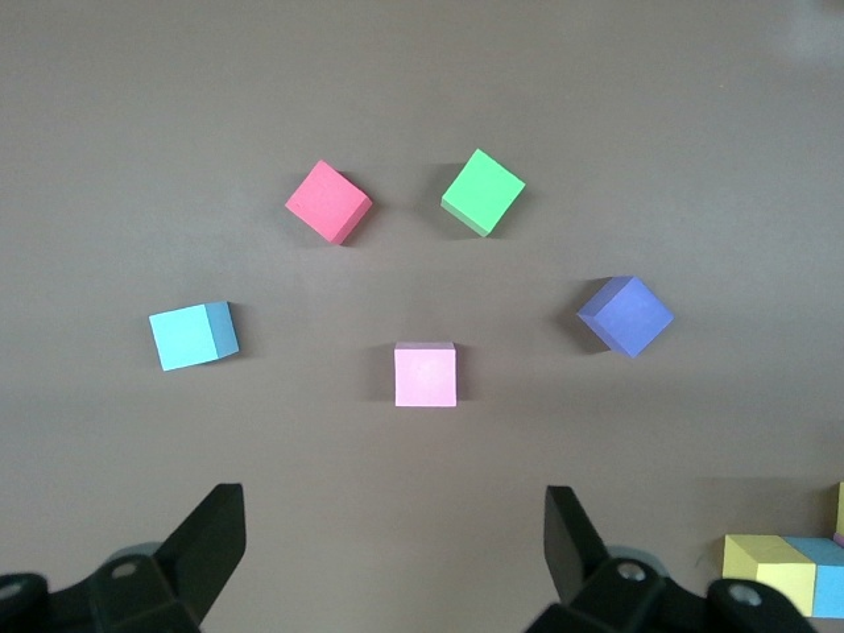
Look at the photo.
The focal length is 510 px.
From the camera's view, which side of the purple block near <625, 313> should you push, left or right, to slide it toward the pink block near <326, 201>?
[A] left [B] right

[B]

Would the claim 'the pink block near <326, 201> sits to the left of the green block near <484, 190> from the camera's view' be a mistake?
[A] no [B] yes

[A]

Which one, the green block near <484, 190> or the purple block near <625, 313>, is not the leftmost of the two?
[A] the purple block [B] the green block

[A]

